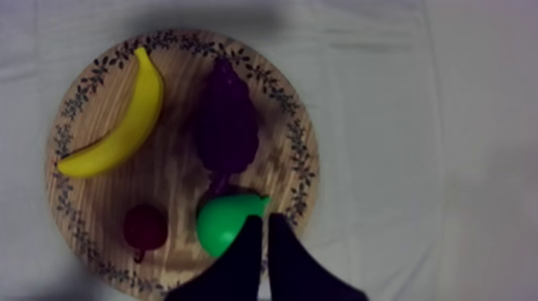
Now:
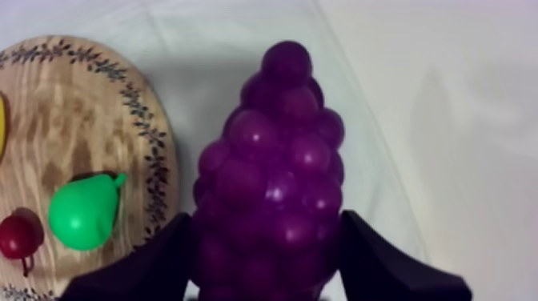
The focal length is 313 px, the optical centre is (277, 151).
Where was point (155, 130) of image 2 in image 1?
[307, 169]
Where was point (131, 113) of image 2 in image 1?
[292, 147]
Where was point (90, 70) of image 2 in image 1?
[264, 91]
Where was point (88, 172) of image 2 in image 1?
[235, 185]
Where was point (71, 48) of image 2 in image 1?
[250, 62]
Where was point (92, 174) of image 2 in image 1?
[240, 190]
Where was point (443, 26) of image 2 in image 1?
[526, 163]
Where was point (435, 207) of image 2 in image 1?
[458, 277]
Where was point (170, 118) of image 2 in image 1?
[320, 163]
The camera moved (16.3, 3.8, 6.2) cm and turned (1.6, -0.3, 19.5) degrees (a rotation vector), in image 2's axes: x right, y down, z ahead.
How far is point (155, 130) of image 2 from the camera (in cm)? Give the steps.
Match in image 1: (307, 169)
Lens distortion: too large to triangulate
Estimated depth: about 29.2 cm
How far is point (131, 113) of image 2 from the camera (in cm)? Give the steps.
Match in image 1: (292, 147)
Lens distortion: too large to triangulate
Estimated depth: about 28.6 cm
